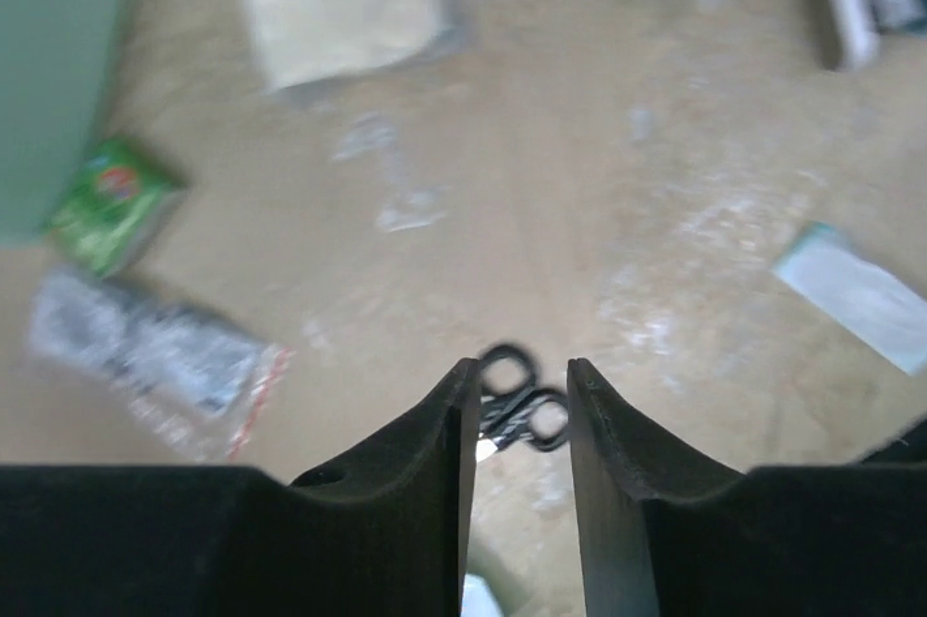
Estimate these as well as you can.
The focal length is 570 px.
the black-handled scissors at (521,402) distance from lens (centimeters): 29.0
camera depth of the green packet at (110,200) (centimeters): 25.6
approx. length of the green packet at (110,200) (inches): 2.4
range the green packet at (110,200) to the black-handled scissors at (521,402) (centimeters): 21.4
